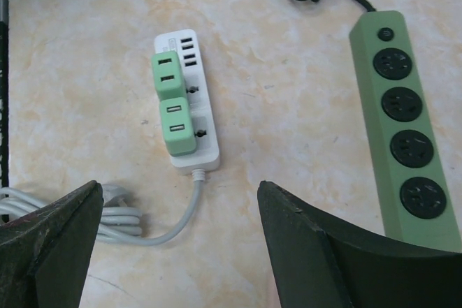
A scan reads the image's pixels row by row starting from the top. Which does it reach first, the green socket strip at 415,203 or the green plug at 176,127?

the green plug

From the viewpoint of someone standing in front of the camera but facing toward the lens, on which side, left or right, does the white power strip at 178,41 sit relative to the green socket strip at 415,203?

right

If you had to point to where the green socket strip at 415,203 isn't, would you point left or right of centre?

left

